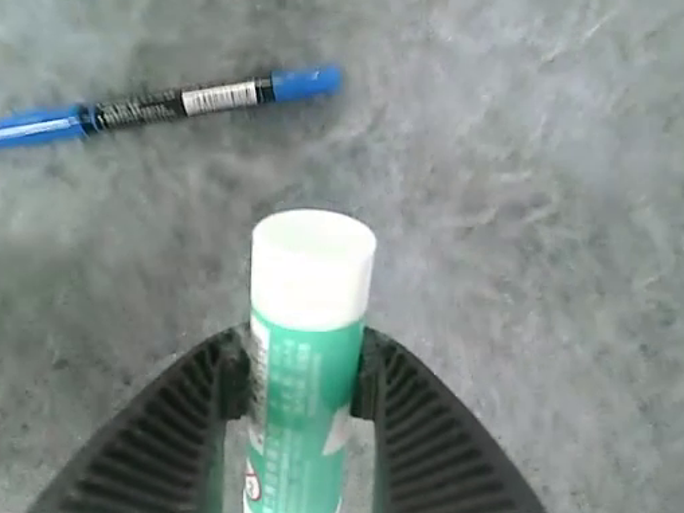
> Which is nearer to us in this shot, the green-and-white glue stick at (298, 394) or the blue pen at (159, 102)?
The green-and-white glue stick.
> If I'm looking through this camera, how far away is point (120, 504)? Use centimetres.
About 8.2 centimetres.
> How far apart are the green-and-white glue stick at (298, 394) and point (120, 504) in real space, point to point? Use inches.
About 1.7 inches.
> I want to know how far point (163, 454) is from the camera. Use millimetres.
About 93 millimetres.
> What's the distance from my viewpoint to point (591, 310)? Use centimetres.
About 26.1 centimetres.
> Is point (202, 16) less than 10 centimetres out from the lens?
Nope.
